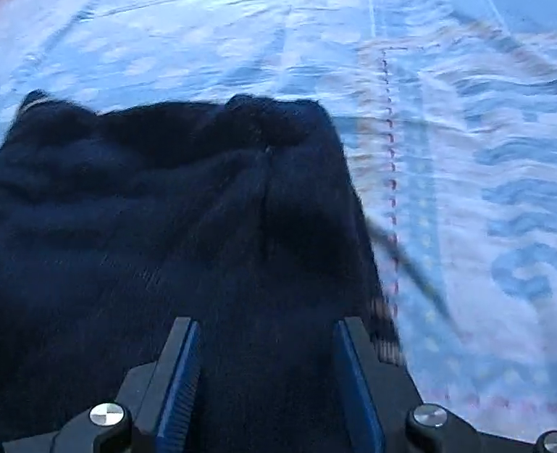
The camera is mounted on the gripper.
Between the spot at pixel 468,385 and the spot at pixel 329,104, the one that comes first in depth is the spot at pixel 468,385.
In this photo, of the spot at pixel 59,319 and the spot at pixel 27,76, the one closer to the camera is the spot at pixel 59,319.
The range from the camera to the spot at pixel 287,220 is fifteen centimetres.
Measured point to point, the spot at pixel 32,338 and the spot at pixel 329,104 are twenty-two centimetres apart.
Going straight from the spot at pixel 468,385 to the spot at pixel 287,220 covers ten centimetres.
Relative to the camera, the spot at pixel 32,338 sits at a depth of thirteen centimetres.
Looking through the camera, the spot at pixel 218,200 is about seventeen centimetres away.
